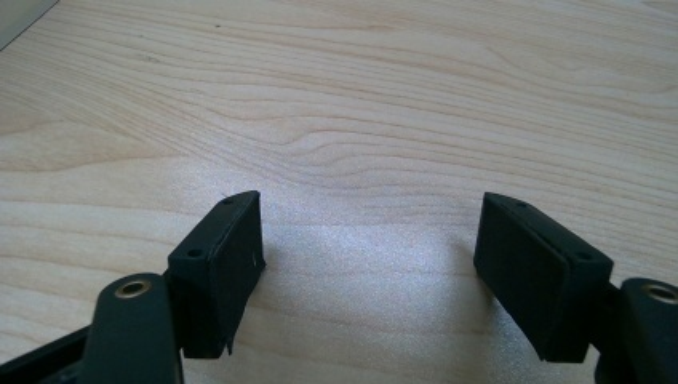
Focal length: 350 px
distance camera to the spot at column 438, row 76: 6 inches
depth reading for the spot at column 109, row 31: 6 inches
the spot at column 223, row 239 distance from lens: 3 inches
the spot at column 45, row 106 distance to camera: 5 inches
